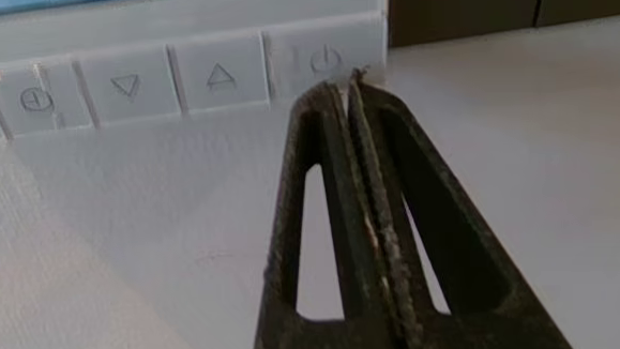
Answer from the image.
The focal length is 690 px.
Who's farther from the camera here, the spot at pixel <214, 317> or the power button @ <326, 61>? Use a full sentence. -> Depth comparison of the spot at pixel <214, 317> and the power button @ <326, 61>: the farther is the spot at pixel <214, 317>.
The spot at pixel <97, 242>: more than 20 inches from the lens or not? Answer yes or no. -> No
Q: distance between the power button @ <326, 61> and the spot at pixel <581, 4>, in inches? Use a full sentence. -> The Euclidean distance from the power button @ <326, 61> to the spot at pixel <581, 4> measures 2.0 inches.
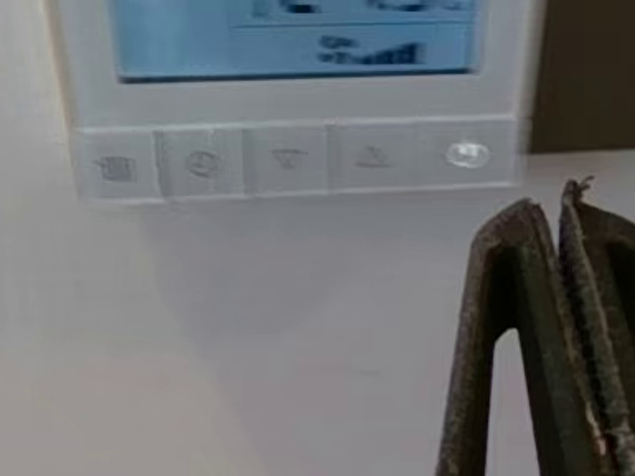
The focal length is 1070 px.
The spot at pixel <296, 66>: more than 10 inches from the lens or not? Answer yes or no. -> No
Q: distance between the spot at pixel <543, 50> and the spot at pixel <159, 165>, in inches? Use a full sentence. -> The Euclidean distance from the spot at pixel <543, 50> to the spot at pixel <159, 165> measures 3.2 inches.
